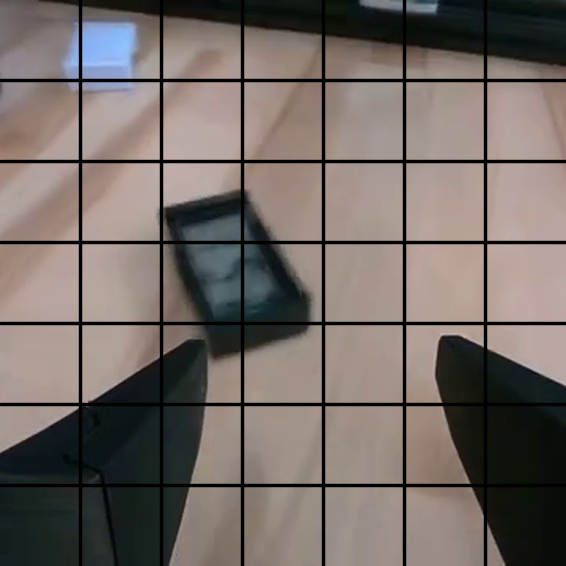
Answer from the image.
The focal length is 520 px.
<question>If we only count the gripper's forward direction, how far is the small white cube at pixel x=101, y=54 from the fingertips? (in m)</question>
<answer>0.213 meters</answer>
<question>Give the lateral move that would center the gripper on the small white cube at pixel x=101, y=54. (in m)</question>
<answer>left by 0.114 meters</answer>
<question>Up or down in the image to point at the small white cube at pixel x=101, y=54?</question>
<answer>up</answer>
